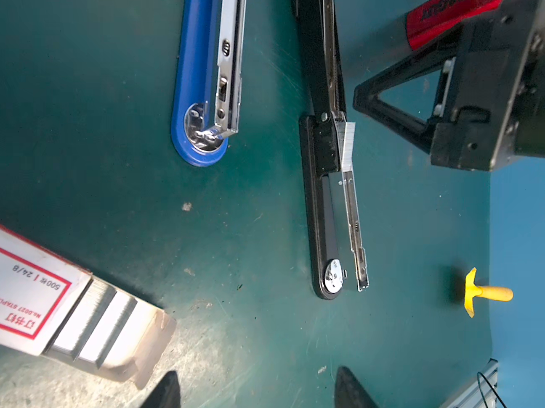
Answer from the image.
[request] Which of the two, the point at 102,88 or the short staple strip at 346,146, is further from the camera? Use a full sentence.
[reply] Between the short staple strip at 346,146 and the point at 102,88, the one that lies farther from the camera is the short staple strip at 346,146.
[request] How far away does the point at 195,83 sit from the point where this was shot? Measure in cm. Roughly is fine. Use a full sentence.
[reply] The distance between the lens and the point at 195,83 is 17 centimetres.
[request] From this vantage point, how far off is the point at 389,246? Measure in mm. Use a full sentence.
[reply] From where the picture was taken, the point at 389,246 is about 332 millimetres away.
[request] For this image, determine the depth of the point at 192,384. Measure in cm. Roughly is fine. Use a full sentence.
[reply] The point at 192,384 lies at roughly 18 centimetres from the camera.
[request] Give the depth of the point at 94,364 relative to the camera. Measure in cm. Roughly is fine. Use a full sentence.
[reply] The point at 94,364 appears at a camera distance of 13 centimetres.
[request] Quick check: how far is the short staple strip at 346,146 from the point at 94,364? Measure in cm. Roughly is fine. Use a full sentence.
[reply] The distance separating the short staple strip at 346,146 and the point at 94,364 is roughly 21 centimetres.
